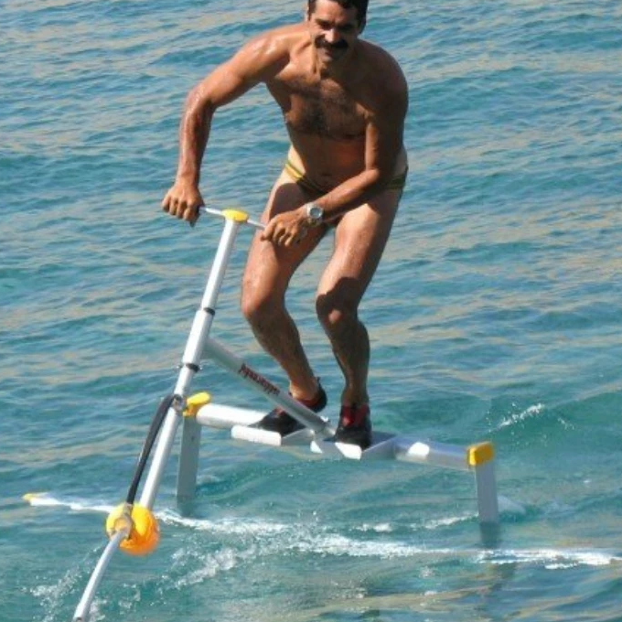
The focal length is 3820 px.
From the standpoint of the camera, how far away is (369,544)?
62.6 ft

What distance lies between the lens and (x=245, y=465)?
21.7 meters

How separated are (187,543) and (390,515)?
1.31 metres

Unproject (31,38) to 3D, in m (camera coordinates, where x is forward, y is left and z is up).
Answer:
(44.43, 3.25, 3.17)

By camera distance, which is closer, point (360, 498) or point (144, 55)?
point (360, 498)

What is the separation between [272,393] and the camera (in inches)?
724

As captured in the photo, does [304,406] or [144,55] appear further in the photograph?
[144,55]

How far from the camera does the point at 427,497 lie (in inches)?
813

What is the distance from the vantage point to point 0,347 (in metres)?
26.4

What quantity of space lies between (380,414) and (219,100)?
5.72 metres

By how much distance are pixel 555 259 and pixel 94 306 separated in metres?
3.48

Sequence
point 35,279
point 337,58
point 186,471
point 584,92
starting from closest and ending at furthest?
1. point 337,58
2. point 186,471
3. point 35,279
4. point 584,92

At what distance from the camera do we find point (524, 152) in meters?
33.8

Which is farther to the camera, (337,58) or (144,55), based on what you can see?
(144,55)

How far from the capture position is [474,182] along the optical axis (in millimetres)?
32371

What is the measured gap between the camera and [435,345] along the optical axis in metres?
25.2

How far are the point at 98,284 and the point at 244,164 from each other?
5683 millimetres

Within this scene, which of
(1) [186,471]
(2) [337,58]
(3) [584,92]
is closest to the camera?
(2) [337,58]

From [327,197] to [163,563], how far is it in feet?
8.58

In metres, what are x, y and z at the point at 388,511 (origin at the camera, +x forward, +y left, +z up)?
(20.21, -0.41, -1.06)

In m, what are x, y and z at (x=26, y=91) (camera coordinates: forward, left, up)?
(40.46, 3.02, 2.32)

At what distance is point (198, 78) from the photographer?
39.6 meters

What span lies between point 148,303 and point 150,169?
23.9 ft
